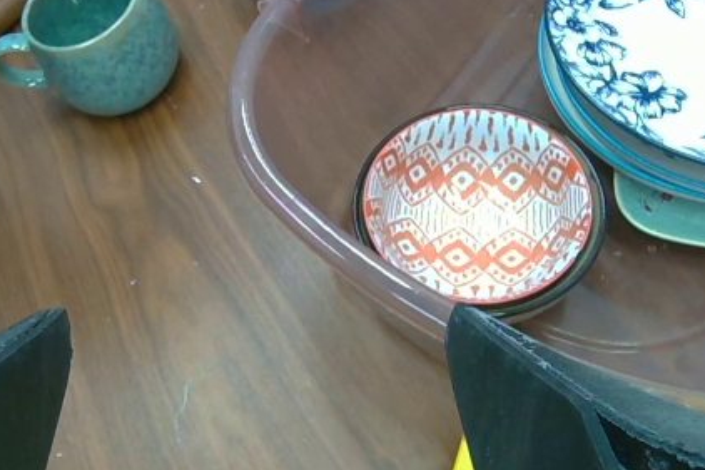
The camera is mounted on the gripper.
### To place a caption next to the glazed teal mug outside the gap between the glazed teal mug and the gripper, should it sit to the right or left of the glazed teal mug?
left

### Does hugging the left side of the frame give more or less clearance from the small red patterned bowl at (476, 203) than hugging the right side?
more

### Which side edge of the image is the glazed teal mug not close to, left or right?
right

